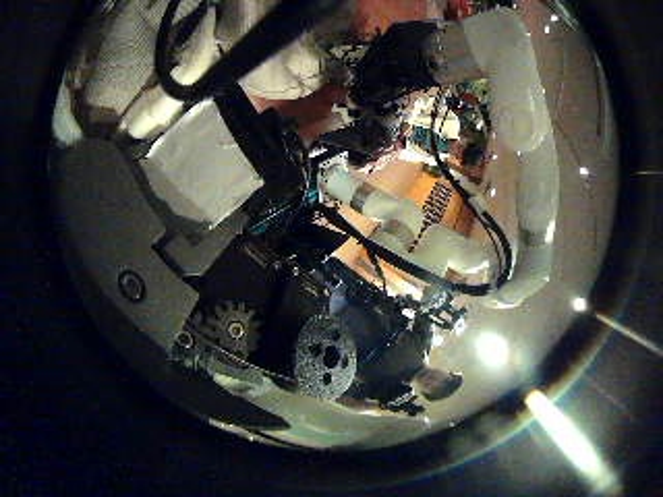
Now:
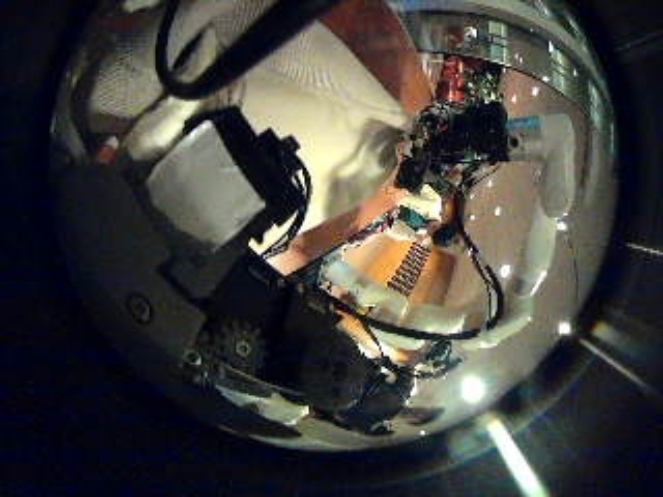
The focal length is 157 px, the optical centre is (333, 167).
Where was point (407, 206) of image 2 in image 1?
[420, 125]
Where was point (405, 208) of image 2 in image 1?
[419, 127]
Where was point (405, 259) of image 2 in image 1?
[428, 199]
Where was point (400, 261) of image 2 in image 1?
[424, 201]
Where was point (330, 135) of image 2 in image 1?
out of view
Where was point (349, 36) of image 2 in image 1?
out of view
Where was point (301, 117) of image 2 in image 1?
out of view
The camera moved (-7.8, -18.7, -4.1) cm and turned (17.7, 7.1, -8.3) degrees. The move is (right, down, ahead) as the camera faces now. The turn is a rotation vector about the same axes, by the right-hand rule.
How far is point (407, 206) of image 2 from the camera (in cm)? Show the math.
Match in image 1: (420, 125)
Lens distortion: too large to triangulate
Estimated depth: about 117.9 cm
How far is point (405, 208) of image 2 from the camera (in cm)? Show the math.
Match in image 1: (419, 127)
Lens distortion: too large to triangulate
Estimated depth: about 122.7 cm
